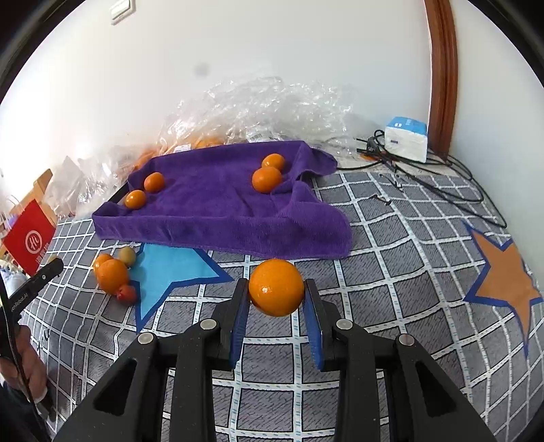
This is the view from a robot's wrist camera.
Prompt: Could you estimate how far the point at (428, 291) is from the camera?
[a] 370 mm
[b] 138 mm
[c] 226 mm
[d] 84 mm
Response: [b] 138 mm

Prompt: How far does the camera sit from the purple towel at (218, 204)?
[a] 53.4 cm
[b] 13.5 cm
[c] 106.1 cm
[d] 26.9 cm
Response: [d] 26.9 cm

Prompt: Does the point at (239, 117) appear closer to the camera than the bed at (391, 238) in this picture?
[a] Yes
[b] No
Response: [b] No

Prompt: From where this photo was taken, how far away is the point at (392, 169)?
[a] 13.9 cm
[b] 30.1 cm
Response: [b] 30.1 cm

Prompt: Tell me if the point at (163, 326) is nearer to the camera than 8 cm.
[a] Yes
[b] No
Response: [b] No

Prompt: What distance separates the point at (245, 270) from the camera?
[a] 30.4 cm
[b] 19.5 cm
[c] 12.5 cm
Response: [b] 19.5 cm

